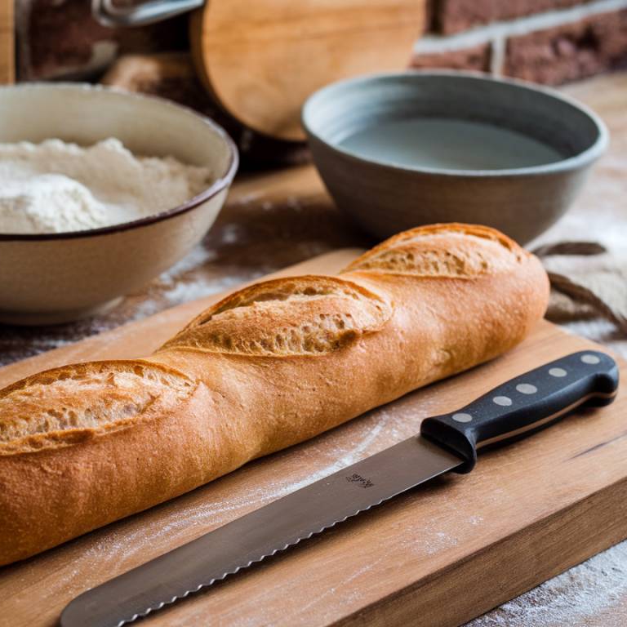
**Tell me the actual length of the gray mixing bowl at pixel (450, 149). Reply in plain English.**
Somewhere around 8.8 in.

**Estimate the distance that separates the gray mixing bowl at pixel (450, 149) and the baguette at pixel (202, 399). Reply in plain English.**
Straight line: 17.4 in.

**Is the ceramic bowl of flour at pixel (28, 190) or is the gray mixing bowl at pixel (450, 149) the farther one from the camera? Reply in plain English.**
The gray mixing bowl.

